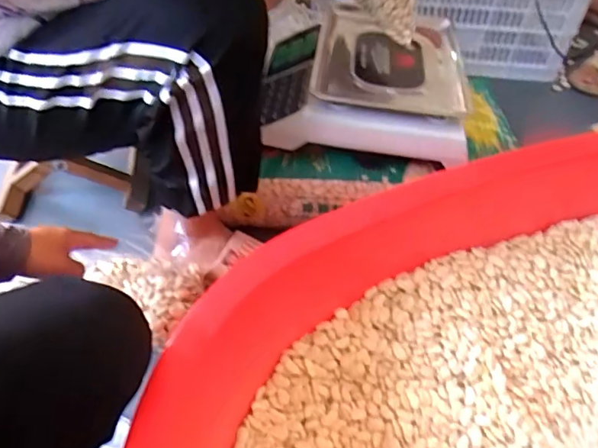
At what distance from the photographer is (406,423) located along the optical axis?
0.59 m

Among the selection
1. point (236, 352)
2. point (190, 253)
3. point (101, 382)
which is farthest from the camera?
point (190, 253)

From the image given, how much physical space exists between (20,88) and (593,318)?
830mm

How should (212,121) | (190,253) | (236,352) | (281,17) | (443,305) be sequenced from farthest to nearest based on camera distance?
(281,17)
(190,253)
(443,305)
(212,121)
(236,352)

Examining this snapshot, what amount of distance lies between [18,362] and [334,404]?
0.36 meters

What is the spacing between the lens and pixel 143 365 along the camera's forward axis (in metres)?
0.43

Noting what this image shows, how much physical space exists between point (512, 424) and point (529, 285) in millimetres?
208

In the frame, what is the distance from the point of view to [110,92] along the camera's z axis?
22.64 inches

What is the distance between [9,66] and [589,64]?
1.22 metres

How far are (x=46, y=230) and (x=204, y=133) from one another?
8.17 inches

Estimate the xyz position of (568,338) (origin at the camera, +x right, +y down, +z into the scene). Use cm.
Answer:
(38.5, 16.3, 69.4)

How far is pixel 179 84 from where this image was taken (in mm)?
527

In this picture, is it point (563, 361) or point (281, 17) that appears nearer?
point (563, 361)

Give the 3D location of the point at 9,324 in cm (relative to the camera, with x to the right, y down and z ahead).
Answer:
(-23.1, 8.0, 39.2)

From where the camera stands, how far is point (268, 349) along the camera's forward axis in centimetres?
57.2

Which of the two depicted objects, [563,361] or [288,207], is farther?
[288,207]

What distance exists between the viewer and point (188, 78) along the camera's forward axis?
1.734 ft

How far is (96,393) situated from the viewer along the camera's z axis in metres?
0.41

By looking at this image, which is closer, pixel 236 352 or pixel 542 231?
pixel 236 352

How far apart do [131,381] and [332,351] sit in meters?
0.27

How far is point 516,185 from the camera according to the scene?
0.66 m

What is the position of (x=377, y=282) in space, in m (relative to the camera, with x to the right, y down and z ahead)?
(0.104, 0.077, 0.649)

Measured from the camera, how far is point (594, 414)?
63.6 cm
